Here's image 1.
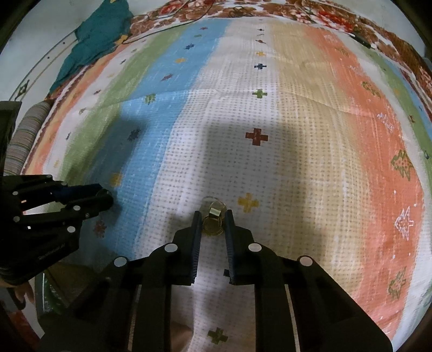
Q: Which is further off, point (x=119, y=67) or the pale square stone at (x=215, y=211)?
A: point (x=119, y=67)
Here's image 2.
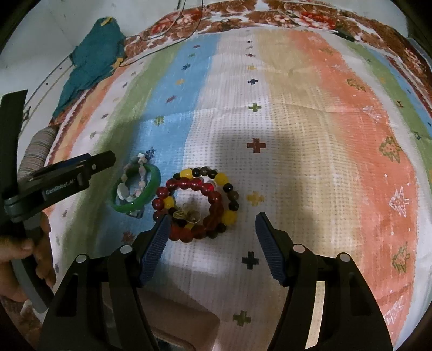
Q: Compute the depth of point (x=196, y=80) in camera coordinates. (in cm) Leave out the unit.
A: 26.1
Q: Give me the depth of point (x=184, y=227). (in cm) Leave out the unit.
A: 14.7
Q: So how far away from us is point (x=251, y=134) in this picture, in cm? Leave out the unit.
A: 17.9
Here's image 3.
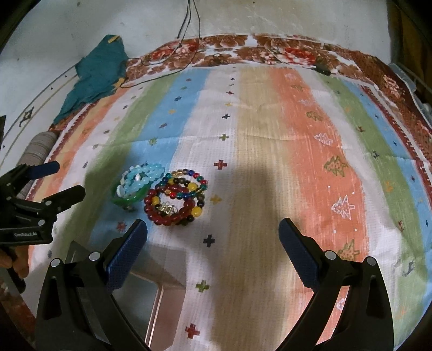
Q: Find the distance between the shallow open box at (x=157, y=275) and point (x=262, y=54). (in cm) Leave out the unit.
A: 77.4
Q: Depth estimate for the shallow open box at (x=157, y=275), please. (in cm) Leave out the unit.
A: 17.2
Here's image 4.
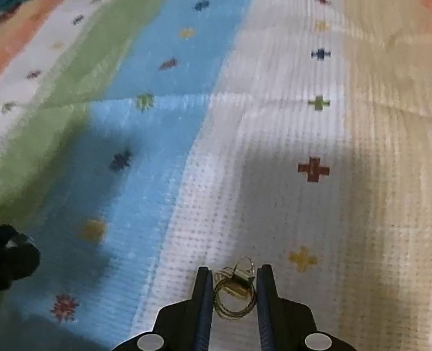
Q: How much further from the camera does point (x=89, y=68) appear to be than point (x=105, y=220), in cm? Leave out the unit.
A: 11.6
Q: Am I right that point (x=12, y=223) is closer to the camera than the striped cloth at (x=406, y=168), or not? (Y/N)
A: N
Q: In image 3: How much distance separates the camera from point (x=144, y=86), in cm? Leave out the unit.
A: 50.8
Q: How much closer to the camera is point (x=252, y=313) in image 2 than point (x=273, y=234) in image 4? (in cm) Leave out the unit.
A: 8.6
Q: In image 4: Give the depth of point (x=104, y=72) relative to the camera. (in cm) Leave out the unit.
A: 32.6
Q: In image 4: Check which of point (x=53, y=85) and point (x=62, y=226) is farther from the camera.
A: point (x=53, y=85)
